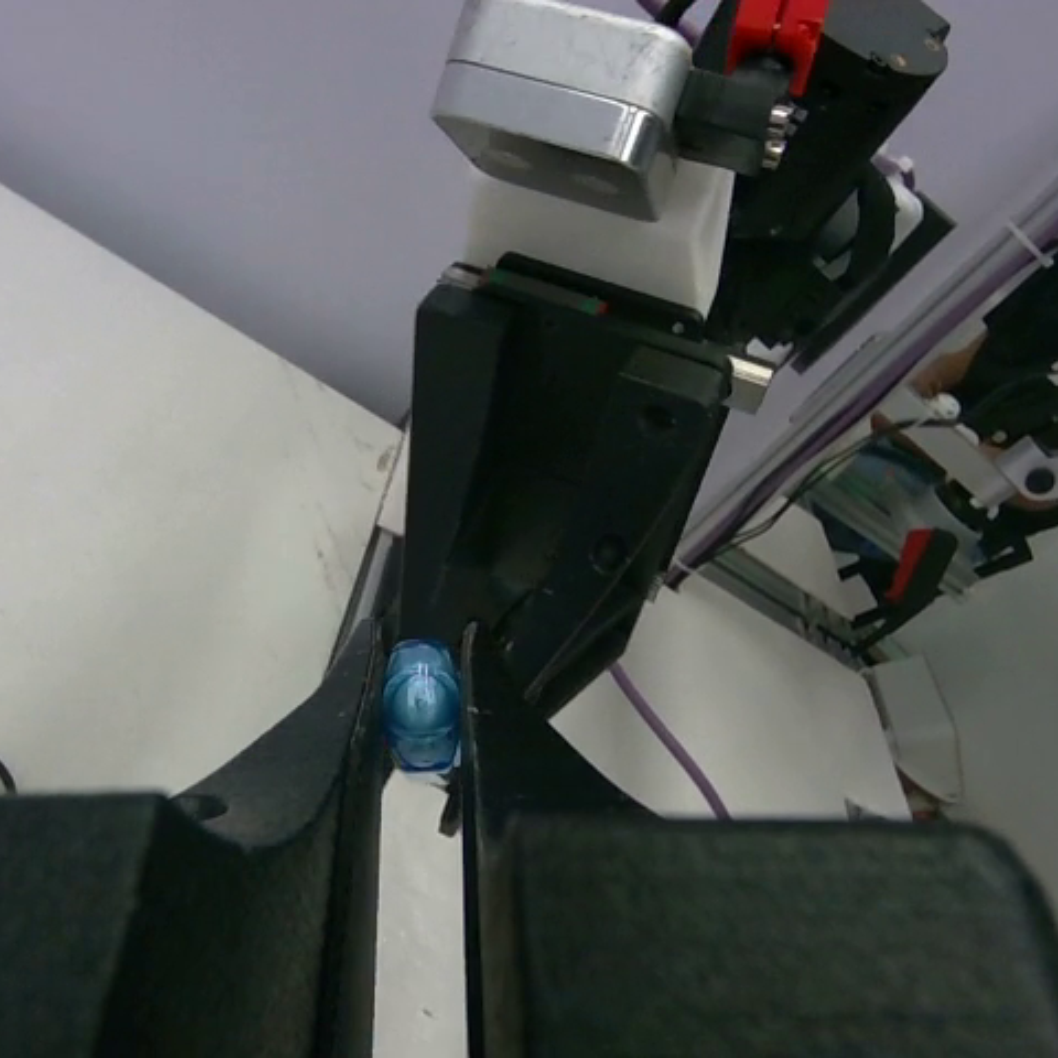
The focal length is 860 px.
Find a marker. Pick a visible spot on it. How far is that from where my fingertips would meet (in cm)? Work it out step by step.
Where the fingertips would meet: pixel (420, 678), depth ≈ 14.8 cm
Marker: pixel (422, 710), depth ≈ 12.9 cm
Forward = object depth − fingertip depth = 12.9 − 14.8 = -1.9 cm
Right of the fingertips ≈ 0.1 cm
Down from the fingertips ≈ 0.2 cm
Distance = √(forward² + right² + down²) = √((-1.9)² + 0.1² + 0.2²) = 1.9 cm
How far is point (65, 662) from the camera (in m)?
0.456
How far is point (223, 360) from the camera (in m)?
0.708
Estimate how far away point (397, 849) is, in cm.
48.9
